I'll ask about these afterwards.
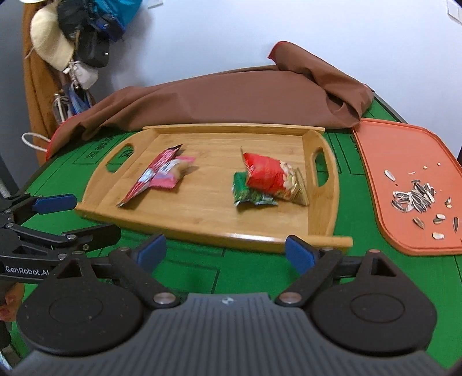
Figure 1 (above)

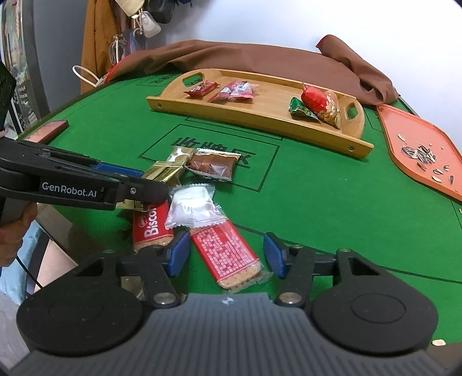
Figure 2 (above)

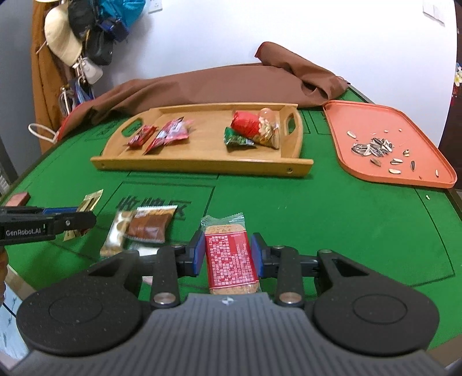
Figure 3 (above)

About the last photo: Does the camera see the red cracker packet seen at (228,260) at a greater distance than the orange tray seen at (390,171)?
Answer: No.
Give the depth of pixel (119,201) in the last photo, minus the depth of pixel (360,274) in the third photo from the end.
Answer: 0.219 metres.
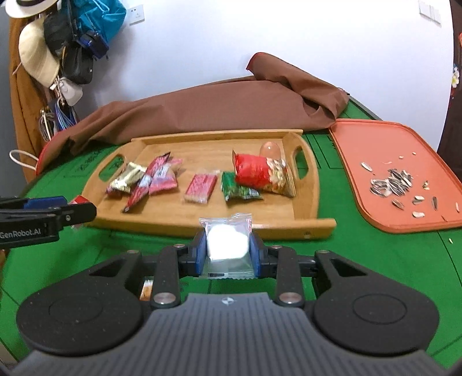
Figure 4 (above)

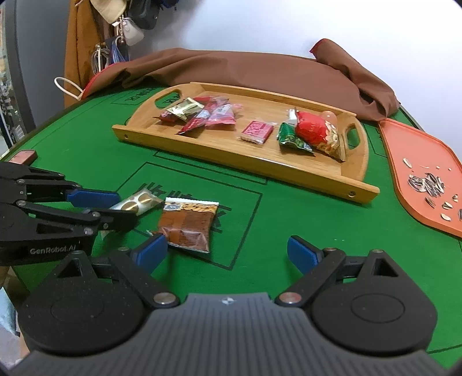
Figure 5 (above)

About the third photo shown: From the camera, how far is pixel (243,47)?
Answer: 0.871 metres.
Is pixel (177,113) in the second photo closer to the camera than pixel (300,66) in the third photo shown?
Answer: Yes.
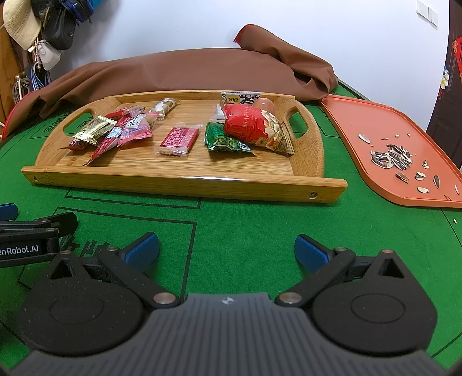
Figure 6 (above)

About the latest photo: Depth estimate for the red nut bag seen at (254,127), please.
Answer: 0.217 metres.
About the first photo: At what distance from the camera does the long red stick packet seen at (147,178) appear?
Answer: 0.299 metres.
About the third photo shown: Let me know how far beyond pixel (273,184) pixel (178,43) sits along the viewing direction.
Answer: 0.621 metres.
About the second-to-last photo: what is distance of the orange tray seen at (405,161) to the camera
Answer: 0.289 metres.
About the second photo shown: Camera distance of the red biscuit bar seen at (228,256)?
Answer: 0.154 metres.
